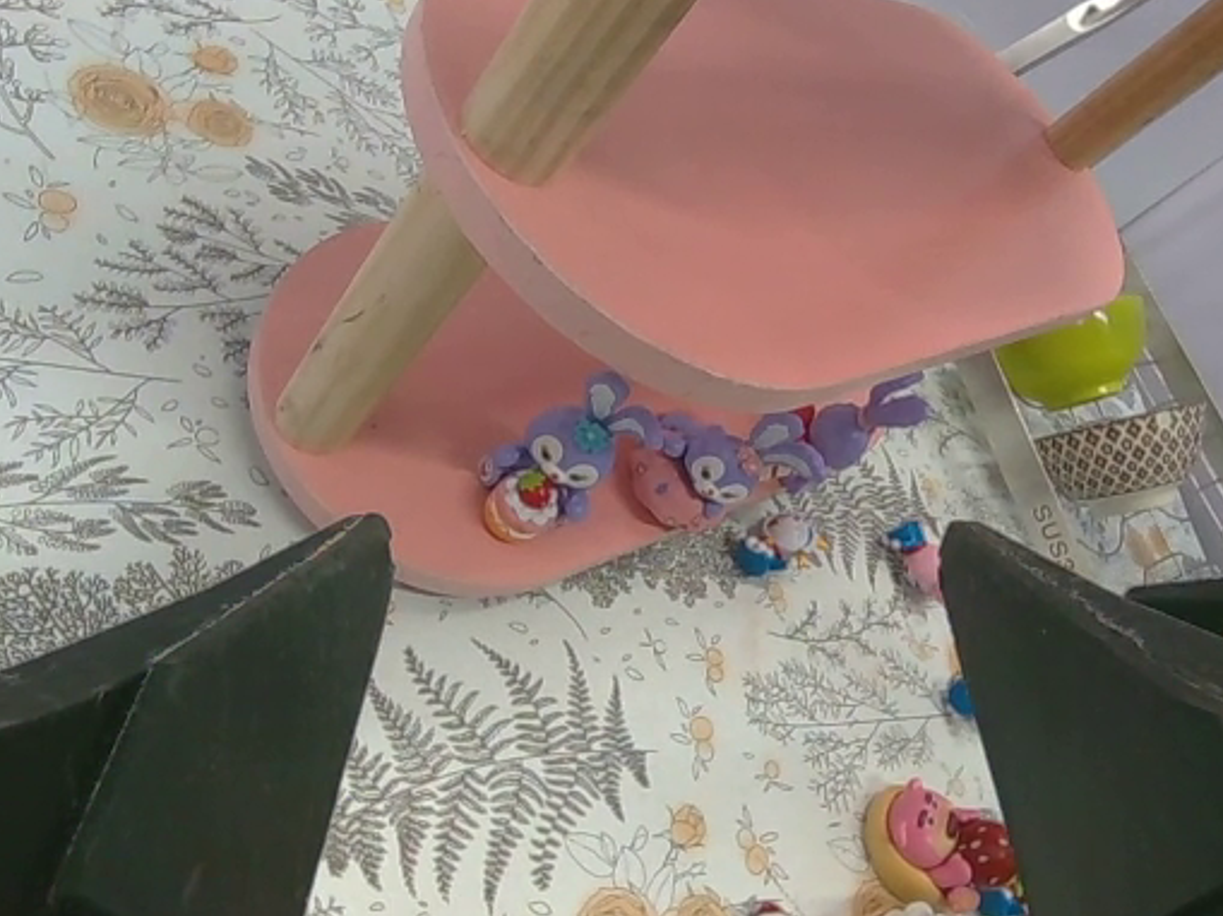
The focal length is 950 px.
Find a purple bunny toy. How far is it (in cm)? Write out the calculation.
Position in the image: (722, 465)
Edge pixels: (683, 469), (801, 431)
Span in the image = sqrt((801 - 683)^2 + (469 - 431)^2) = 124 px
True span ≈ 5.5 cm
Distance = focal length * true span / span in the image = 950 * 5.5 / 124 = 42.1 cm
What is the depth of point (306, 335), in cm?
37.5
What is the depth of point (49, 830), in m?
0.069
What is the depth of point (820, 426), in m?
0.459
